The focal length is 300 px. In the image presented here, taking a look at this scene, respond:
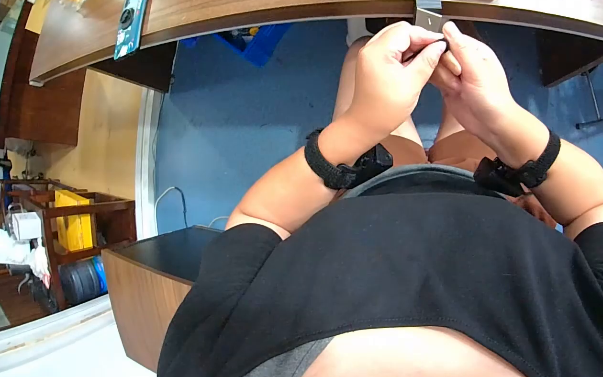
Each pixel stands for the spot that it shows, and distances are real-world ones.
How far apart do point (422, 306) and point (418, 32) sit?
220 mm

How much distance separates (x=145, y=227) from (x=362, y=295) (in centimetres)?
138.7

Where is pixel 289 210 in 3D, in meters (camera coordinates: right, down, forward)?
(-0.014, 0.025, 0.337)

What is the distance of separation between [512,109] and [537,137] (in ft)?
0.152

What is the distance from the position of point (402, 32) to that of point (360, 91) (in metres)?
0.065

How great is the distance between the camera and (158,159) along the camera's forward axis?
1318mm

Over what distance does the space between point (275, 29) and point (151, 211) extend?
39.87 inches

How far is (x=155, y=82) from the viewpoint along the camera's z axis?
126.5cm

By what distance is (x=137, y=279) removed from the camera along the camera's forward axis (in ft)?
2.233

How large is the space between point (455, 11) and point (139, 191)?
1447mm

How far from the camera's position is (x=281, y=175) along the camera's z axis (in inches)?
13.76

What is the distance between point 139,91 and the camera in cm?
156.2

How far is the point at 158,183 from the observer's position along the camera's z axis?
1331 mm

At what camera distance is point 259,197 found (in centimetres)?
35.8

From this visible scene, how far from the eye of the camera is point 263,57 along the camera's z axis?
108.1cm

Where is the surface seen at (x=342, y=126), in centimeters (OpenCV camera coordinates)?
(3.9, -5.9, 27.5)

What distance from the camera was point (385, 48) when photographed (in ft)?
0.712

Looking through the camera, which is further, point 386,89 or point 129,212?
point 129,212

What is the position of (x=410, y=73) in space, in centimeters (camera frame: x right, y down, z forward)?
(9.3, -9.8, 22.7)

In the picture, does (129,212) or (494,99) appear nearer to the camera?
(494,99)
